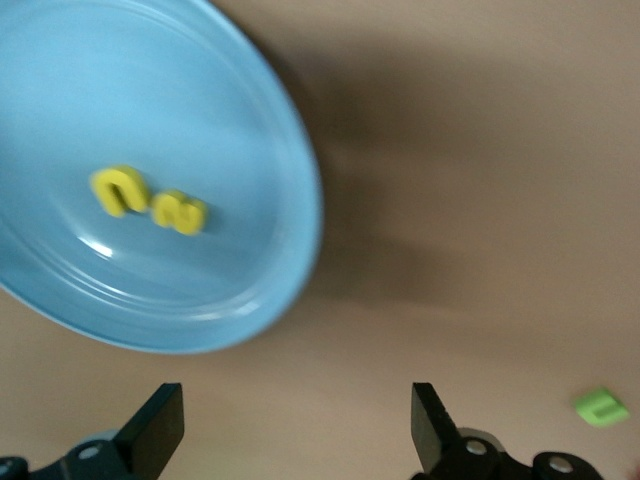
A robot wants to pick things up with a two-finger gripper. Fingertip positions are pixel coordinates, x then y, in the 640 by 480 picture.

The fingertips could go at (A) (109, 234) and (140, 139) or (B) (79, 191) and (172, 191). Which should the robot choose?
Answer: A

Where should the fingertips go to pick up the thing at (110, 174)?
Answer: [[108, 221], [139, 155]]

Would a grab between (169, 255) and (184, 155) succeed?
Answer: Yes

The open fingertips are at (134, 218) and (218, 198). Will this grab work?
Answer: No

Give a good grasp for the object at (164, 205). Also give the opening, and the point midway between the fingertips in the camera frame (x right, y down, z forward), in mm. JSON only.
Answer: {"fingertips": [[172, 179], [190, 238]], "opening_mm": 34, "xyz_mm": [-73, -18, 199]}

